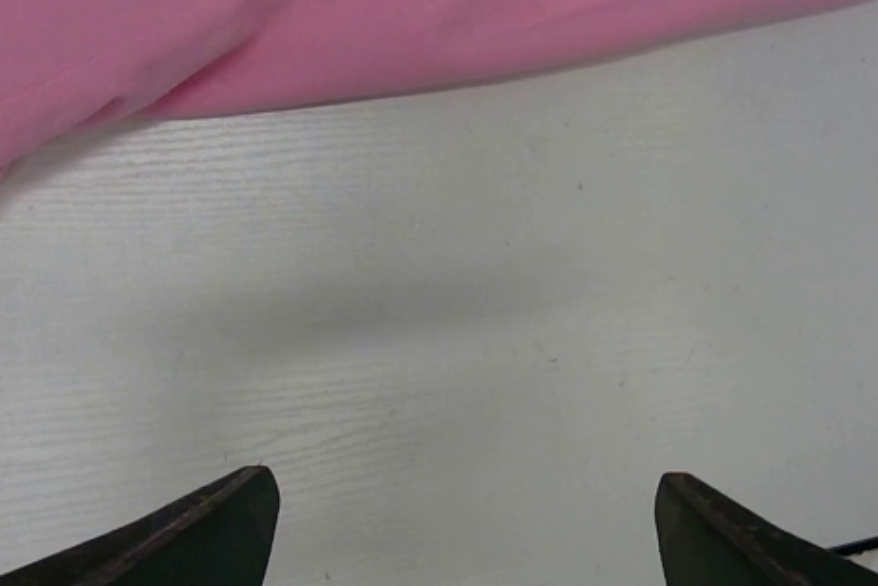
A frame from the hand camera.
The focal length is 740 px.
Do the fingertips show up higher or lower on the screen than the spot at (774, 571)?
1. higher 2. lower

1. higher

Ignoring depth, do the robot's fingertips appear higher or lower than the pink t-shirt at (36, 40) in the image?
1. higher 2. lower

2. lower

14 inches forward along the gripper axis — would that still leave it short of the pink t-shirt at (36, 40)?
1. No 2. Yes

1. No

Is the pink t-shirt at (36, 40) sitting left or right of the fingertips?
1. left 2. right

1. left

